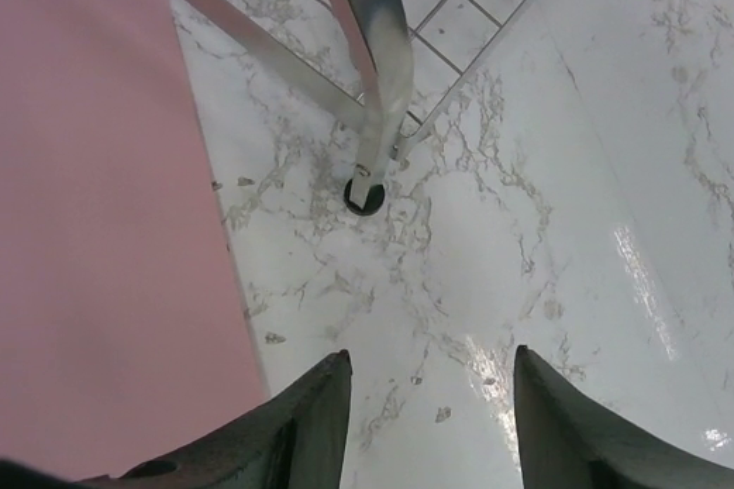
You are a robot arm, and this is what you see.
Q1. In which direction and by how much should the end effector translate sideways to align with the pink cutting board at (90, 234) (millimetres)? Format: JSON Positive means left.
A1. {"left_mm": 180}

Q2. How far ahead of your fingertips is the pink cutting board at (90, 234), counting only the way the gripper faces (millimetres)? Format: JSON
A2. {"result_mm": 127}

